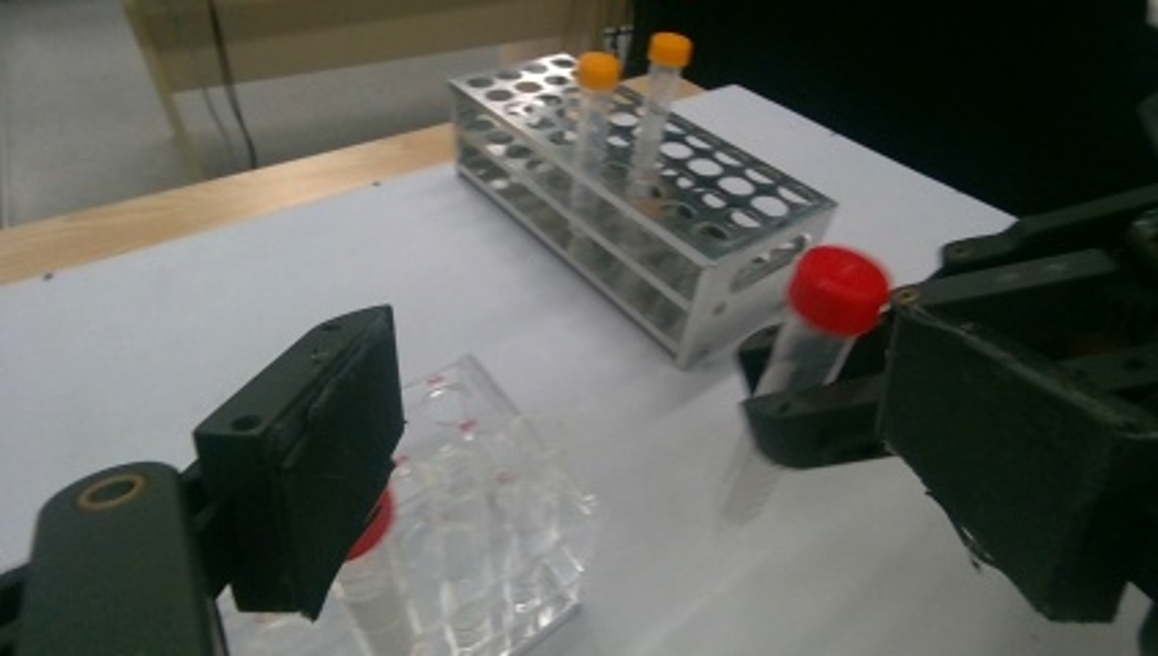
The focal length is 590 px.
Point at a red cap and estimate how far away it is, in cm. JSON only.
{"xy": [837, 291], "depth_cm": 12.8}
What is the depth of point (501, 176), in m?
0.410
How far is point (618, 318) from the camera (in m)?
0.345
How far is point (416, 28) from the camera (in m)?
1.483
